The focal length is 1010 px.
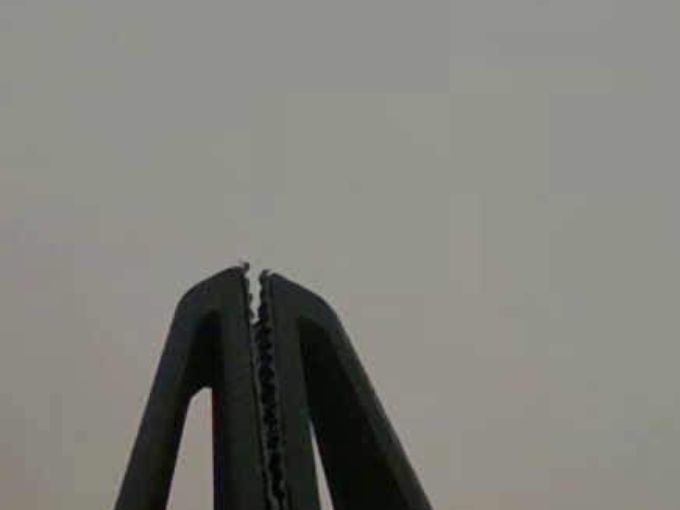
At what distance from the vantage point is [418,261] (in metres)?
0.34

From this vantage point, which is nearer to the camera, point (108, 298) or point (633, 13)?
point (633, 13)

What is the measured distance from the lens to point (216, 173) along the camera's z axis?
335 millimetres

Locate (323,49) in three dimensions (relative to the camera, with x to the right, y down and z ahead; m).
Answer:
(-0.007, -0.059, 0.301)

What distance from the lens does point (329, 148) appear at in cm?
31.9

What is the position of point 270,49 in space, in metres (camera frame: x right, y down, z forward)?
(-0.022, -0.060, 0.304)

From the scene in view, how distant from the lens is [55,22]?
1.028 ft

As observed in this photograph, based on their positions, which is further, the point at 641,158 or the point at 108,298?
the point at 108,298

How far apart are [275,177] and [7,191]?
0.345ft

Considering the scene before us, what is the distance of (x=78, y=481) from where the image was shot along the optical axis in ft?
1.50

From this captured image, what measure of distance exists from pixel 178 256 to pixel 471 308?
104 millimetres

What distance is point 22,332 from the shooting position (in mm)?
402

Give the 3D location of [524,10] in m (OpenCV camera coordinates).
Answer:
(0.046, -0.063, 0.281)

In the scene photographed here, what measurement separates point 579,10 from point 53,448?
0.30 metres

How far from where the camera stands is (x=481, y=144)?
0.31 meters

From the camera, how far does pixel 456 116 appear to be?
30.3cm

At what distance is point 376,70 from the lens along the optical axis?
30.1 centimetres

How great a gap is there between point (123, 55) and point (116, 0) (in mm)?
18

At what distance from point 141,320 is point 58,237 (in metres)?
0.05

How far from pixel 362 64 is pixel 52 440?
9.51 inches

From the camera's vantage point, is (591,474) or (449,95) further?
(591,474)
